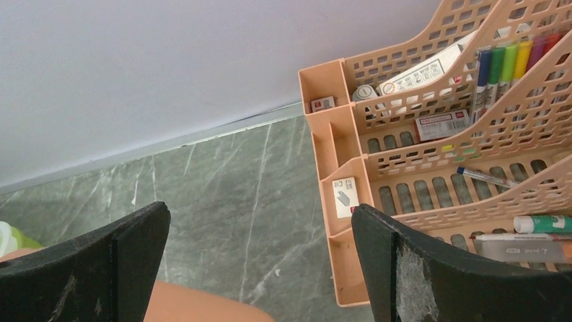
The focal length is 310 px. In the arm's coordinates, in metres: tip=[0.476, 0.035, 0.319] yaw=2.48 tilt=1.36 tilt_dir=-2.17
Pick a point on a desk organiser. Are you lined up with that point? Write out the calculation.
Desk organiser: pixel (513, 146)
Going straight down, the gripper lands at: (334, 284)
Gap right in the image ≈ 0.235 m
Gap up in the image ≈ 0.151 m
Image right, in the arm's axes = (cos(yaw), sin(yaw)) = (cos(2.48), sin(2.48)) = (-0.789, 0.614)
Image up, in the arm's axes = (-sin(yaw), cos(yaw)) = (-0.614, -0.789)
Move = gap right × image right + gap up × image up = 0.235 × (-0.789, 0.614) + 0.151 × (-0.614, -0.789) = (-0.278, 0.025) m
Goal = tip + move = (0.476, 0.035) + (-0.278, 0.025) = (0.198, 0.060) m
Length of the move = √((-0.278)² + 0.025²) = 0.279 m
Lined up (within 0.02 m)? 0.279 ≥ 0.02, so no
